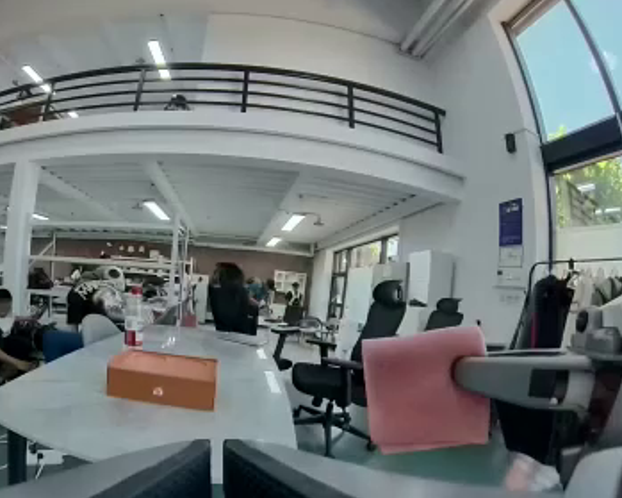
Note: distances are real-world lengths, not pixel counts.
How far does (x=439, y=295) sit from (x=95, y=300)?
140.75 inches

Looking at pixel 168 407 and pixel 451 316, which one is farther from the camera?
pixel 451 316

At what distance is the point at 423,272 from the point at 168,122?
11.078ft

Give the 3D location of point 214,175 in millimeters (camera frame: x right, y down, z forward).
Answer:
(-1300, -1084, 3702)

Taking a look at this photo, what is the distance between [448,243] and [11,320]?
4.938 m

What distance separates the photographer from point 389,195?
4249 mm

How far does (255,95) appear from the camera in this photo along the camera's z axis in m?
3.144

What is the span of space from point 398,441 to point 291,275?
528.5 centimetres

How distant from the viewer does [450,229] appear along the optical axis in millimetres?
3647

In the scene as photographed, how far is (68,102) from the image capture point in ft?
8.142

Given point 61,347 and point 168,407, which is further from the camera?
point 61,347

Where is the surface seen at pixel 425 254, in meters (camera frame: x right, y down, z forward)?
(1.418, 0.035, 3.509)

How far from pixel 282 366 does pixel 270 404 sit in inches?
57.56

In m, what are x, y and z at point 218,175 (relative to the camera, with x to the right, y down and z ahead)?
(-1.249, -1.079, 3.710)

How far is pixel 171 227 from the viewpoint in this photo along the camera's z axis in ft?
8.727

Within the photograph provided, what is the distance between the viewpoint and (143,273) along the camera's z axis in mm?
2630

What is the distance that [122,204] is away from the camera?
426.2cm

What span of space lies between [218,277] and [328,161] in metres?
1.916

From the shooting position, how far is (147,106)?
2.770 meters

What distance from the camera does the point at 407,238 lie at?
14.506 feet

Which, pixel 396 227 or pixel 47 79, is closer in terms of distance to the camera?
pixel 47 79

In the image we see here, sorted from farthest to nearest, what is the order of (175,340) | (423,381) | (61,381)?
1. (175,340)
2. (61,381)
3. (423,381)

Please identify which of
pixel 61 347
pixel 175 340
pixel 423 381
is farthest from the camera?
pixel 61 347
